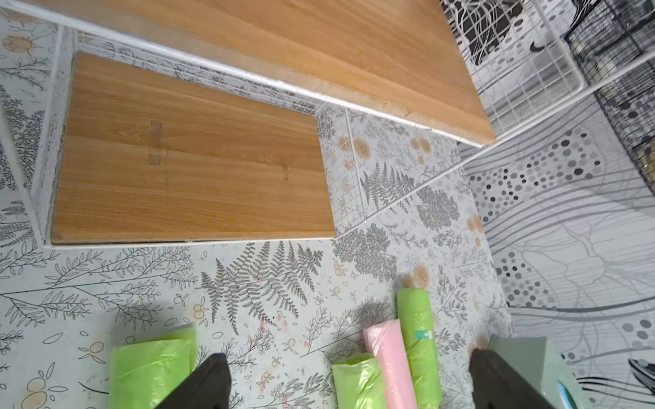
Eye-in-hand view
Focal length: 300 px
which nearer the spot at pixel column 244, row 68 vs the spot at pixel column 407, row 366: The spot at pixel column 244, row 68
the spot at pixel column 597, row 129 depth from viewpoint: 58.8 cm
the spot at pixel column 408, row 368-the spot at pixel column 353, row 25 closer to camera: The spot at pixel column 353, row 25
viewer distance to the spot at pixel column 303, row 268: 39.5 cm
